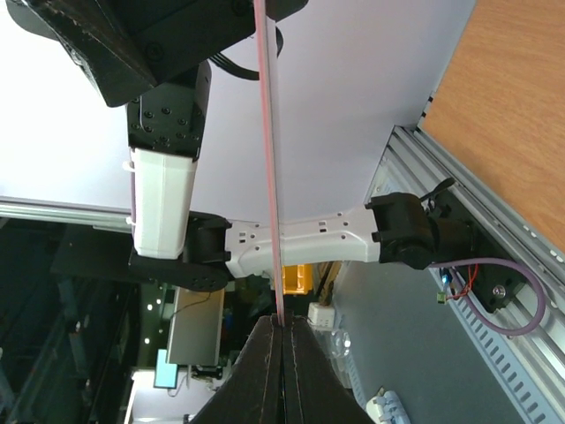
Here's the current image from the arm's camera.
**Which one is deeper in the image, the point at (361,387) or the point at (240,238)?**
The point at (361,387).

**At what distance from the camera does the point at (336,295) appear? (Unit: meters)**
0.914 m.

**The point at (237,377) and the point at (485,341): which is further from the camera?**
The point at (485,341).

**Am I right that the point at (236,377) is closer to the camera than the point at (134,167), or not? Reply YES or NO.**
YES.

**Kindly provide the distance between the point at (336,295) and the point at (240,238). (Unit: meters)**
0.536 m.

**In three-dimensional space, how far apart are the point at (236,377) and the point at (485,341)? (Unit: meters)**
0.478 m.

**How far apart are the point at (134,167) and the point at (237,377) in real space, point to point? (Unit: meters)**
0.280 m.

